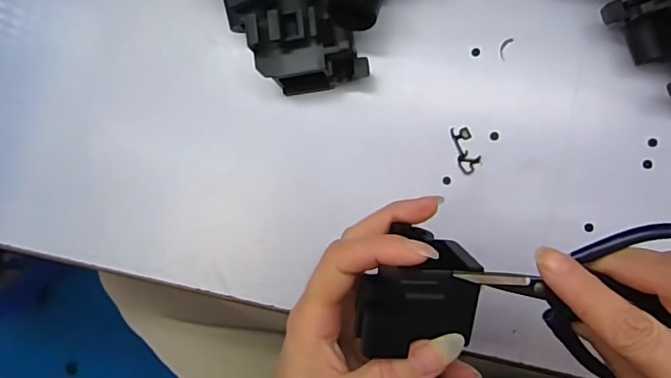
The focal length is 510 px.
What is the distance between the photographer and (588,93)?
30.5 cm

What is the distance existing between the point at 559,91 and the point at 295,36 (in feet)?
0.531

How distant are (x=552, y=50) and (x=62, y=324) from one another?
1.184 m

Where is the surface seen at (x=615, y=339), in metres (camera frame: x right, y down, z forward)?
(0.104, 0.056, 0.189)

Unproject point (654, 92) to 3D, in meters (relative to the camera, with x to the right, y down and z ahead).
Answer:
(0.187, -0.057, 0.297)

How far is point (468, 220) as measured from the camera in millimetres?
312

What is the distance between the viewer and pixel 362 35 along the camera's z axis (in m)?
0.333

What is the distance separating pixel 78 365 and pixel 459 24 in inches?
47.36

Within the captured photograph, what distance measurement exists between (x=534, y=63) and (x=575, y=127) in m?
0.046

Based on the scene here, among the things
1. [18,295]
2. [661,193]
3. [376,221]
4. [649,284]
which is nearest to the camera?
[649,284]

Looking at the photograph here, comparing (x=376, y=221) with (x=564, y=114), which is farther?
(x=564, y=114)

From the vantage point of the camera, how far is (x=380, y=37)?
331mm

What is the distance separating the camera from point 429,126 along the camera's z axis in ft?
1.058

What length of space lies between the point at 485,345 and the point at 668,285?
0.469 ft

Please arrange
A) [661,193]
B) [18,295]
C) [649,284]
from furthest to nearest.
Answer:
[18,295] → [661,193] → [649,284]

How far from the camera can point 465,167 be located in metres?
0.315

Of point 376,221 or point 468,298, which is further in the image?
point 376,221

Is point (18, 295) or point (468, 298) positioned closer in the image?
point (468, 298)

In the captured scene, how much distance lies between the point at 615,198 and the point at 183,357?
0.447 metres

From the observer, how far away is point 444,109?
321mm

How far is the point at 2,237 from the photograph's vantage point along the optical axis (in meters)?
0.366

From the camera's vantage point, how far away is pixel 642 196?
299 millimetres

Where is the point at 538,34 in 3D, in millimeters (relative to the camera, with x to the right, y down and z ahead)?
(124, -95, 311)
